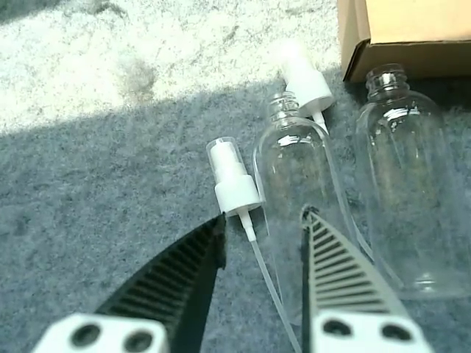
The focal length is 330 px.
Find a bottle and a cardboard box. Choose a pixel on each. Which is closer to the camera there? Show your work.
Bottle: at (409, 184), depth ≈ 17.9 cm
Cardboard box: at (421, 34), depth ≈ 15.0 cm
Comparison: 15.0 < 17.9
Closer to the camera: cardboard box
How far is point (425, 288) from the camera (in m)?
0.170
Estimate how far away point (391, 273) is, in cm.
17.3
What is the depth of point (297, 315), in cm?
17.6
